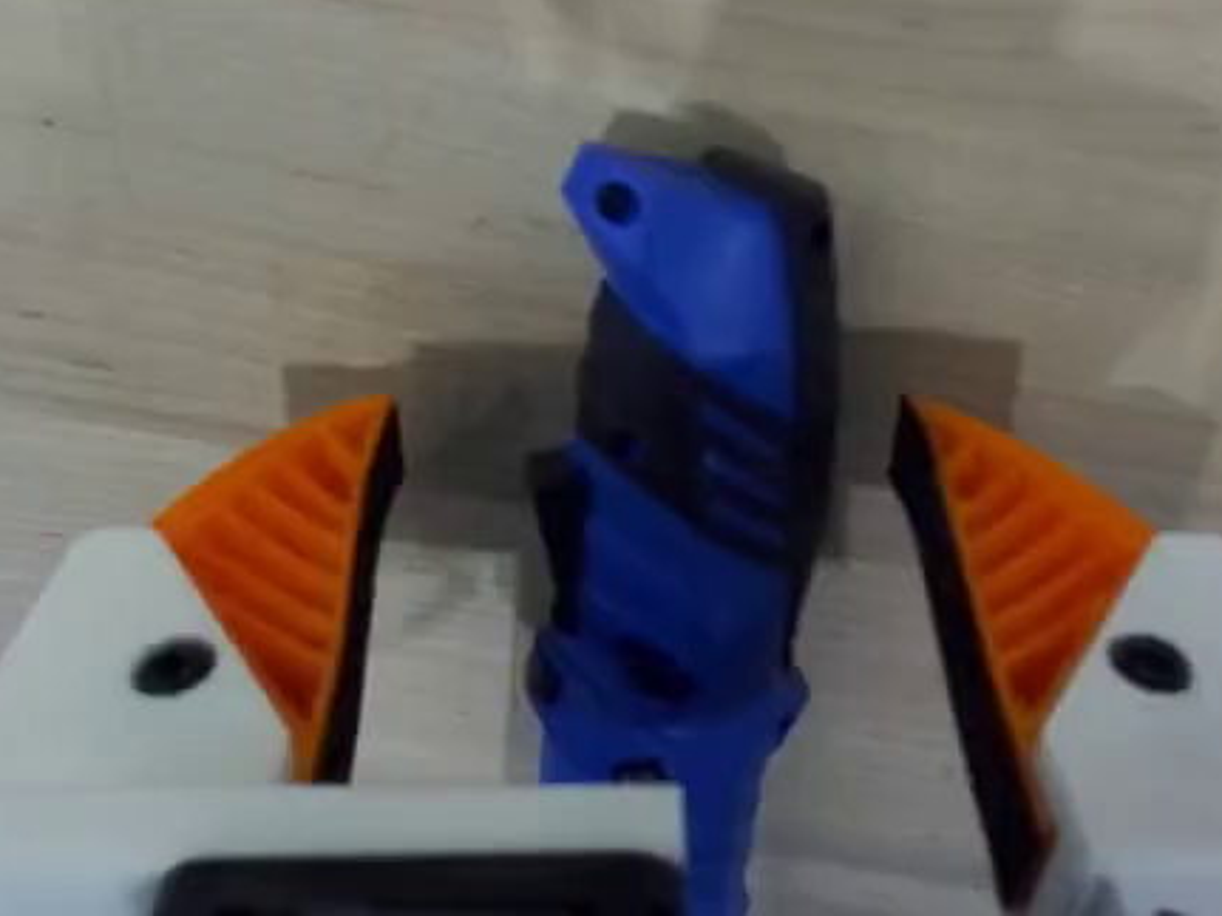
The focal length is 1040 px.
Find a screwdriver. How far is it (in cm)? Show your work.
Position in the image: (684, 506)
Edge pixels: (537, 513), (819, 545)
Span in pixels = √((819 - 537)² + (545 - 513)²) = 284 px
Real span ≈ 5.3 cm
Distance = focal length × real span / span in pixels = 1040 × 5.3 / 284 = 19.4 cm
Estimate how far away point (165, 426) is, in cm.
22.3
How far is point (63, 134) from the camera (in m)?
0.198
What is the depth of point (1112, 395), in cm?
21.5
